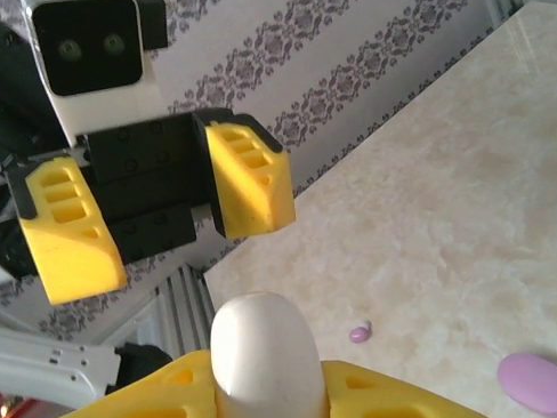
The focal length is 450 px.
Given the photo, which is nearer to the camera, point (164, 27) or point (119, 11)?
point (119, 11)

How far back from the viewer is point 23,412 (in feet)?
2.719

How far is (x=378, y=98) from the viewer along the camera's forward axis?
0.801 meters

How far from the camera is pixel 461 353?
0.440 metres

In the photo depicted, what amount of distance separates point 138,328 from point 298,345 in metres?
0.783

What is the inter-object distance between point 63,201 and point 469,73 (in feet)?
2.260

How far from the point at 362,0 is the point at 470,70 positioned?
0.665 feet

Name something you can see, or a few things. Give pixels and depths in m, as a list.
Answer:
- disc [539,385]: 0.362 m

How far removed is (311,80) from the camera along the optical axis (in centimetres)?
74.7

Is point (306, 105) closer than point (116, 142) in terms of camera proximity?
No

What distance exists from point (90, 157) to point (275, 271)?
491 mm

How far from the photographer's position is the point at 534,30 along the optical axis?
67.6cm

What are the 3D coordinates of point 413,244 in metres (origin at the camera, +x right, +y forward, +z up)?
(0.168, 0.558, -0.045)

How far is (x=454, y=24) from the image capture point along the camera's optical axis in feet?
2.561

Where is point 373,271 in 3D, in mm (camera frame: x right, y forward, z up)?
(120, 568, -79)

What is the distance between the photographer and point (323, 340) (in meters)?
0.545

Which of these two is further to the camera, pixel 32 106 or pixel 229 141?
pixel 32 106

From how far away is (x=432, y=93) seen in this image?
0.727 m
